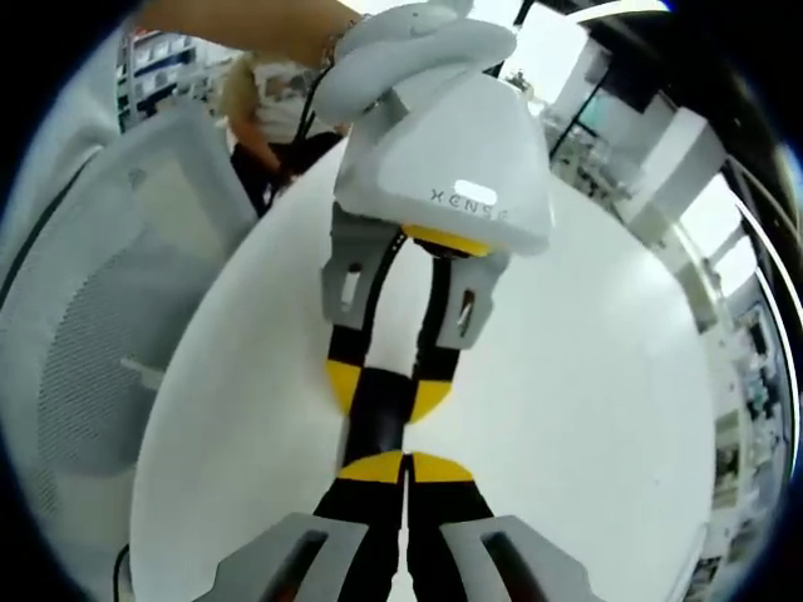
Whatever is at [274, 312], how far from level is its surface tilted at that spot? 0 degrees
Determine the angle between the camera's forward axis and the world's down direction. 34 degrees
